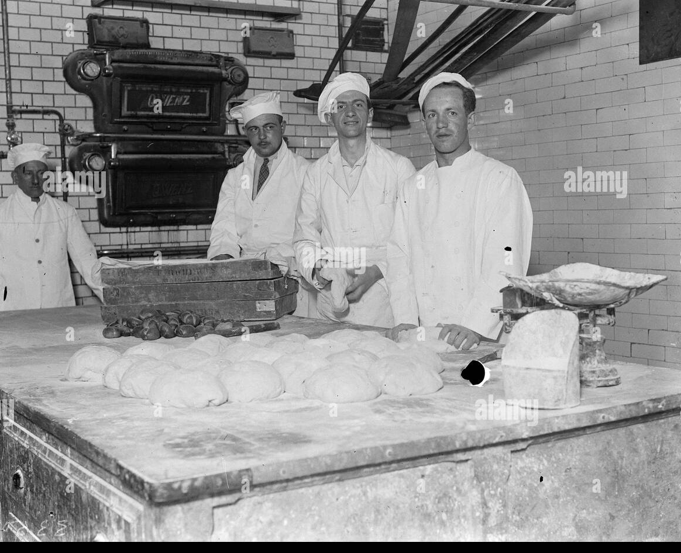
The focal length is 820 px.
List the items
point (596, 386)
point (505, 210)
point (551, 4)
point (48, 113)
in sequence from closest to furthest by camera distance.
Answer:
point (596, 386) → point (505, 210) → point (551, 4) → point (48, 113)

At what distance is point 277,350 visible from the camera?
2.65 metres

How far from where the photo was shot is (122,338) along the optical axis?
347 cm

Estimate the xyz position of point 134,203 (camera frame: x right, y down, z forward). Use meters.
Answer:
(-1.55, -0.55, 6.20)

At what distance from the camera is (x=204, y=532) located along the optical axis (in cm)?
159

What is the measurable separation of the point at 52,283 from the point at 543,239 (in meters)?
3.49

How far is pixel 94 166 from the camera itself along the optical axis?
5953mm

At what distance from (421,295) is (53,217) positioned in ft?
10.9

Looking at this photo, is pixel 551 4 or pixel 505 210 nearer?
pixel 505 210

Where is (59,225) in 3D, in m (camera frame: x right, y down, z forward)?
(-1.99, -0.36, 5.82)

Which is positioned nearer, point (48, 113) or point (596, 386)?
point (596, 386)

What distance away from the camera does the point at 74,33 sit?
614cm

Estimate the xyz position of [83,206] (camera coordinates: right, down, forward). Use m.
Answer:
(-1.94, -0.53, 6.21)

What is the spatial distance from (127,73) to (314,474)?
4.91 m

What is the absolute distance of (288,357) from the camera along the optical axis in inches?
96.2

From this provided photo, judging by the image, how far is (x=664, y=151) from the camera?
4.93 m

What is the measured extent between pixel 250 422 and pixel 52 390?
0.78 m

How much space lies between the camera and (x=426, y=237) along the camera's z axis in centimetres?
348

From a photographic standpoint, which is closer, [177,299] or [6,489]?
[6,489]

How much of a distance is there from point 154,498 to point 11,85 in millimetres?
5127

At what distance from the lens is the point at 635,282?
212cm

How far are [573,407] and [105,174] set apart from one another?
4.79 meters

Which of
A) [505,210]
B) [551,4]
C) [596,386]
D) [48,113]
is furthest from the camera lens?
[48,113]
